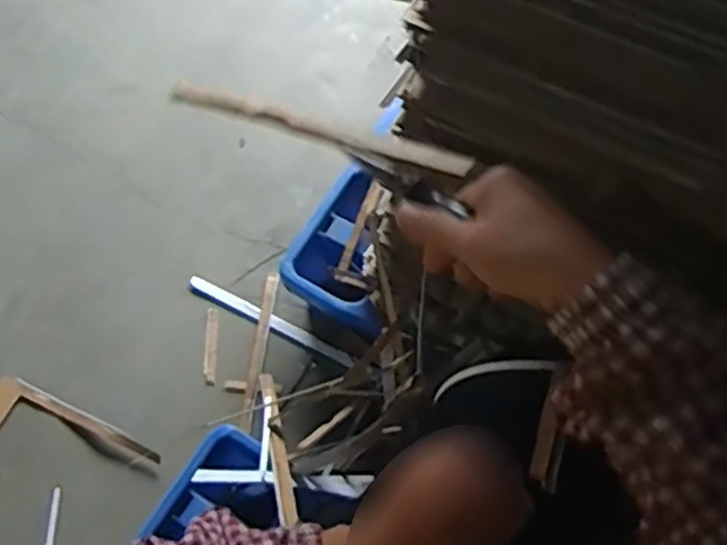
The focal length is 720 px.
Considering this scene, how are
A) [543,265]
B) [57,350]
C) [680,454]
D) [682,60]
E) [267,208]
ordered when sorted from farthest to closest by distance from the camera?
1. [267,208]
2. [57,350]
3. [682,60]
4. [543,265]
5. [680,454]

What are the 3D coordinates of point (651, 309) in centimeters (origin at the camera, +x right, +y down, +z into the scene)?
(12.9, 1.7, 32.5)

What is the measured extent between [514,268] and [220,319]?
2.558 feet

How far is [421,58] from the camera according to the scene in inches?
23.66

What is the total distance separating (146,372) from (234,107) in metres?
0.647

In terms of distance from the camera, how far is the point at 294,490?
80.4cm

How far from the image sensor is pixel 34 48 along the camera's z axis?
4.260ft

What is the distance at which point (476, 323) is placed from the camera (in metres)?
0.877

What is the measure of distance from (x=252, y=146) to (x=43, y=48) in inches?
17.21

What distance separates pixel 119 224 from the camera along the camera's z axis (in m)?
1.140

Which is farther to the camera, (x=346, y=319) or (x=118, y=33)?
(x=118, y=33)

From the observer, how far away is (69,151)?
46.49 inches

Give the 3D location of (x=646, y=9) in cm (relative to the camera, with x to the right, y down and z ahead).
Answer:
(18.6, -17.3, 47.7)

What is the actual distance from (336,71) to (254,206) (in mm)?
312

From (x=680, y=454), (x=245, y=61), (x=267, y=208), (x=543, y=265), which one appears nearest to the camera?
(x=680, y=454)

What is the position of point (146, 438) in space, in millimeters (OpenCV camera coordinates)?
(-303, 232, 1003)

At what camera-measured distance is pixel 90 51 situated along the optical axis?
1297mm

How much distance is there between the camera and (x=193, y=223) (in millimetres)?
1145

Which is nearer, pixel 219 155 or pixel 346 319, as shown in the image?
pixel 346 319

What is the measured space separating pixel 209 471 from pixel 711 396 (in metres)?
0.637

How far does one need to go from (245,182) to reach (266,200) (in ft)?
0.153

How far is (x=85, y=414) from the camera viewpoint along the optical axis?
1.018 meters
